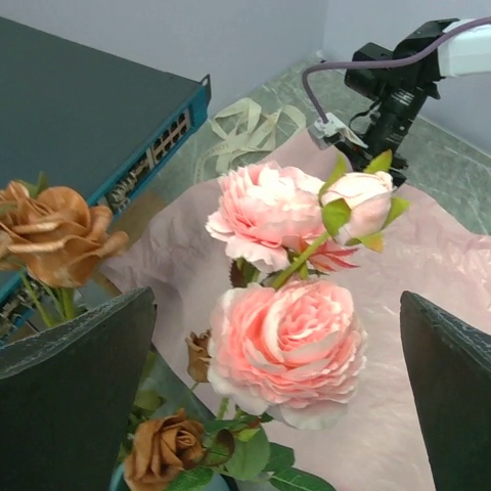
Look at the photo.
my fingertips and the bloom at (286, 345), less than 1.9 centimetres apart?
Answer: no
